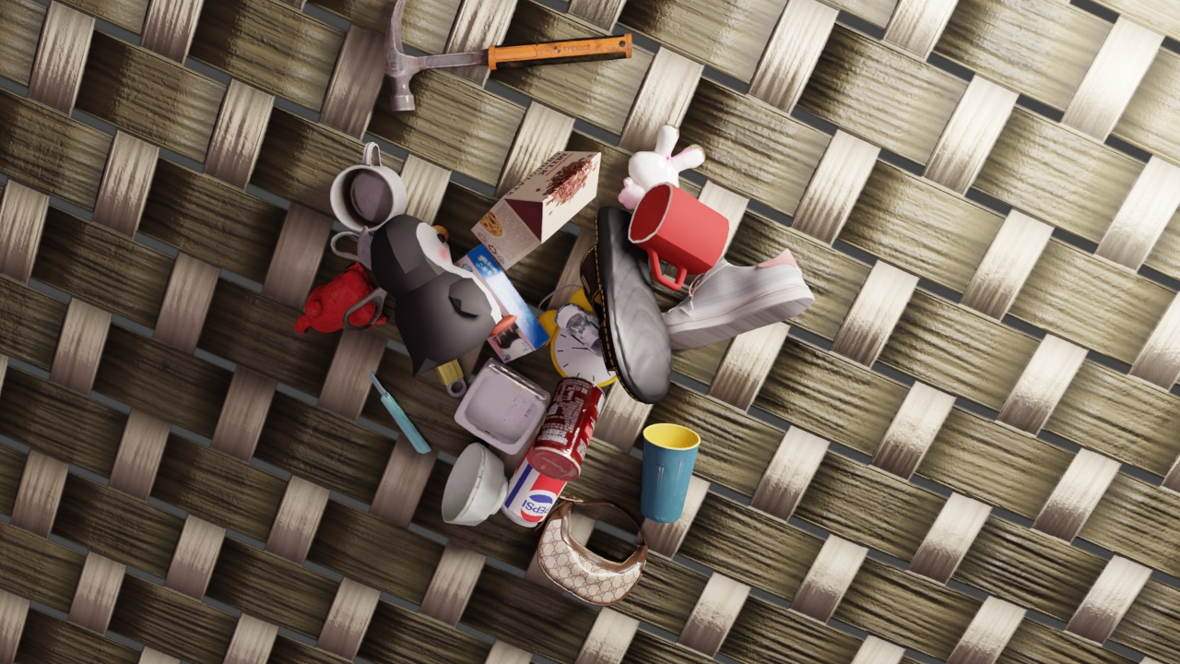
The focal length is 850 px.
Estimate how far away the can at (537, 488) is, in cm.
118.2
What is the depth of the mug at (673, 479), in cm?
117.2
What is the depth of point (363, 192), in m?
1.062
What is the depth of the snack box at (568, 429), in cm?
111.2
